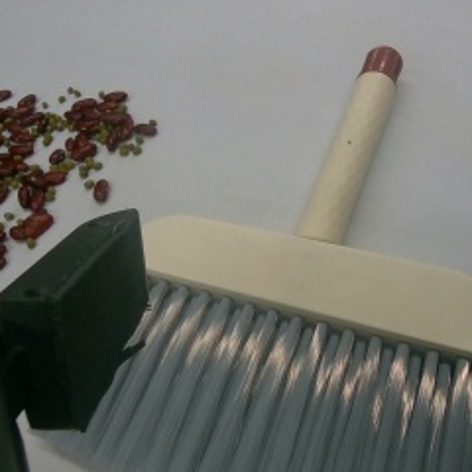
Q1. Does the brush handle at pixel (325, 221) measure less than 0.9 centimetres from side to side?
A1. Nope

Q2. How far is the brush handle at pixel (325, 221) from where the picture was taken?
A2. The brush handle at pixel (325, 221) lies at roughly 18.4 centimetres from the camera.

